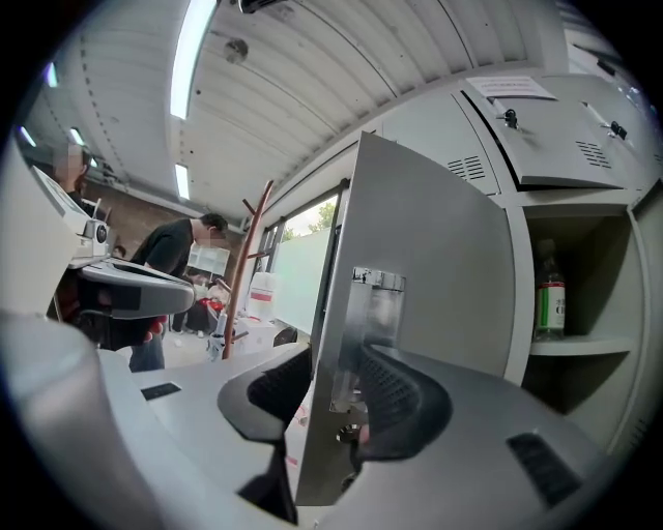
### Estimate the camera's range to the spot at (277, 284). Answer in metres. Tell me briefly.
The spot at (277, 284) lies at roughly 1.548 metres from the camera.

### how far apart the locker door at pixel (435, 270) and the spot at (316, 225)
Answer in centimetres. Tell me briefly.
The locker door at pixel (435, 270) and the spot at (316, 225) are 226.9 centimetres apart.

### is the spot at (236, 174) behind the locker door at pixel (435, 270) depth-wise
yep

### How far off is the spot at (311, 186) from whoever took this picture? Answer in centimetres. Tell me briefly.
Seen from the camera, the spot at (311, 186) lies at a depth of 216.0 centimetres.

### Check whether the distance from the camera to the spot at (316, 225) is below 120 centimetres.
nope

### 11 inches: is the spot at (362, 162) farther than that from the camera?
nope

